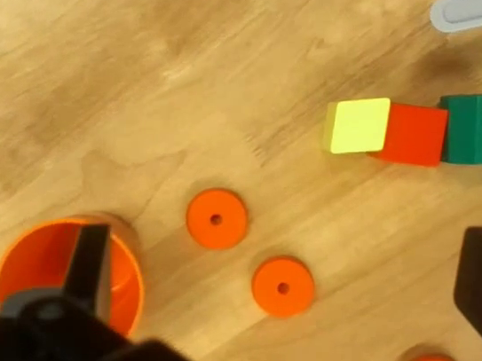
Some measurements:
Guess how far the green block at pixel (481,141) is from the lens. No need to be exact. roughly 35 cm
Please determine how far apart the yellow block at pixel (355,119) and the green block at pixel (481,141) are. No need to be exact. roughly 7 cm
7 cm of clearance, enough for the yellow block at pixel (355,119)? yes
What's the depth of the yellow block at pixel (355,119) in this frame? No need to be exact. roughly 36 cm
